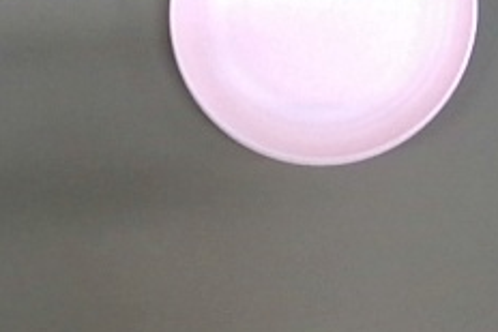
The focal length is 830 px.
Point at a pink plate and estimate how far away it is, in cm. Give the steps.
Pixel: (325, 3)
Opposite edges: (170, 11), (475, 11)
Size in the image = 475 - 170 = 305 px
True size ~ 19.6 cm
Distance = focal length * true size / size in the image = 830 * 19.6 / 305 = 53.3 cm
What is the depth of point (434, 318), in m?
0.601
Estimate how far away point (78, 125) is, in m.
0.576
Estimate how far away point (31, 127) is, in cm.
57.7
